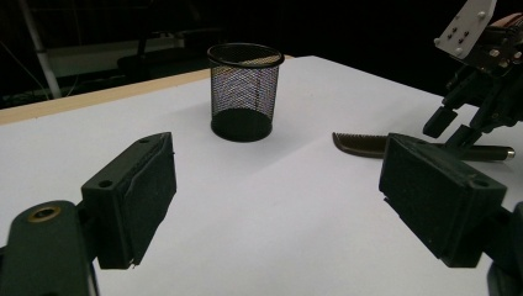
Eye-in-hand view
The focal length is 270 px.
in the image, relative to the cup, is the comb left or right? right
From this view, does the cup appear wider than 5 inches? No.
